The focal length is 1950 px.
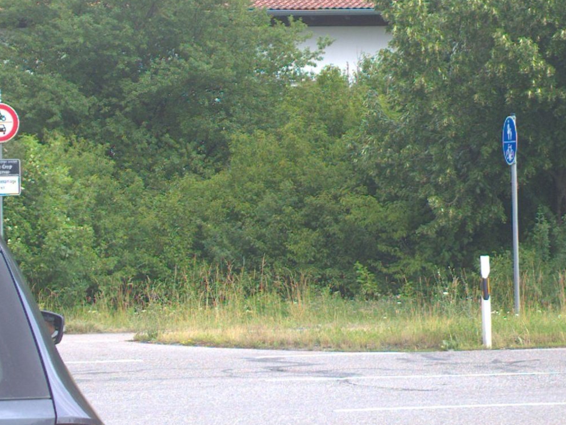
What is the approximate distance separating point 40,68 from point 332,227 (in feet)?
23.1

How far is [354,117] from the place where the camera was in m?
36.0

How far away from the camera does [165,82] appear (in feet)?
115

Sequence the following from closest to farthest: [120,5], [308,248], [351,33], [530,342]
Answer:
[530,342]
[308,248]
[120,5]
[351,33]

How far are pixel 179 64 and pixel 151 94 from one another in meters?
1.57

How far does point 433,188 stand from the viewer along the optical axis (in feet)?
102

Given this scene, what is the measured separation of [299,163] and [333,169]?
0.80 m

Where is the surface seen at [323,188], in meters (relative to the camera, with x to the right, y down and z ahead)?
(0.69, -0.41, 32.94)

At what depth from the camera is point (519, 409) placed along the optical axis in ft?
45.3

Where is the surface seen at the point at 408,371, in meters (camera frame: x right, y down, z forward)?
(1.16, 1.46, 18.03)

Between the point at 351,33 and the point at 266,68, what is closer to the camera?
the point at 266,68

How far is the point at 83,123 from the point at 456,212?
9424 mm

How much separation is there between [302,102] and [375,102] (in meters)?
1.87

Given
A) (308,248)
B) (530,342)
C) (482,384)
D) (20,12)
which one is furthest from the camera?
(20,12)

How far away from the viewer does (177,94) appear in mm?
36217

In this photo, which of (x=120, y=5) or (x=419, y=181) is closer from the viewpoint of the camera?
(x=419, y=181)

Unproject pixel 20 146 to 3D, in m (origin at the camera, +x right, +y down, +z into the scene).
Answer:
(-3.98, -1.00, 29.62)

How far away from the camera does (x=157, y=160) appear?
118 feet

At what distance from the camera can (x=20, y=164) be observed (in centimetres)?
2959

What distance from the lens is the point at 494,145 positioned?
99.2ft

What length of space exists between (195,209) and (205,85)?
358 centimetres

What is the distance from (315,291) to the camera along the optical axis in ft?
93.4

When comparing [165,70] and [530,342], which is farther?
[165,70]
